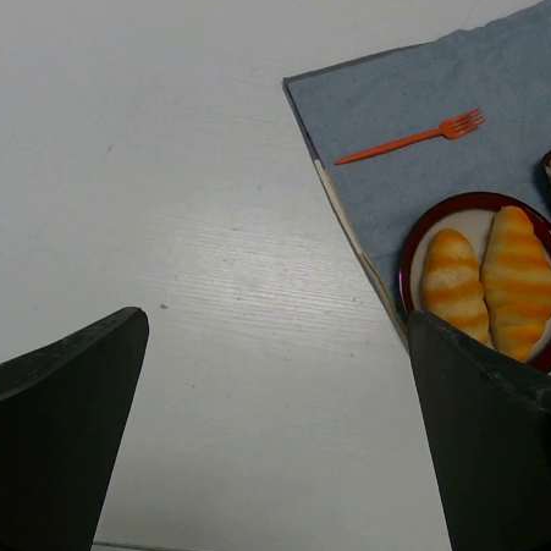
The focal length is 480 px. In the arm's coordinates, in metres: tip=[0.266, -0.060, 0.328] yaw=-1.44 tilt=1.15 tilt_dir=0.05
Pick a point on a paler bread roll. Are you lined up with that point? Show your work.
Paler bread roll: at (452, 291)
Where the gripper would land, going straight down: (224, 369)
Gap right in the picture ≈ 0.209 m
Gap up in the picture ≈ 0.073 m
Picture right, in the arm's axes = (cos(yaw), sin(yaw)) = (cos(-1.44), sin(-1.44)) = (0.130, -0.991)
Picture up, in the arm's axes = (-sin(yaw), cos(yaw)) = (0.991, 0.130)
Move = gap right * picture right + gap up * picture up = 0.209 * (0.130, -0.991) + 0.073 * (0.991, 0.130) = (0.100, -0.198) m
New position = tip + move = (0.266, -0.060) + (0.100, -0.198) = (0.366, -0.258) m
Length of the move = sqrt(0.100^2 + (-0.198)^2) = 0.222 m
Lined up (within 0.02 m)? 0.222 >= 0.02, so no
